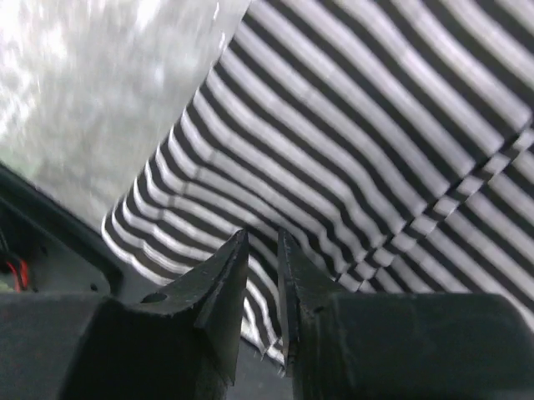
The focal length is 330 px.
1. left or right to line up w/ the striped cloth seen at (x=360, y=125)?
Right
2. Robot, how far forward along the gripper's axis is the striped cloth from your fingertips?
0.7 inches
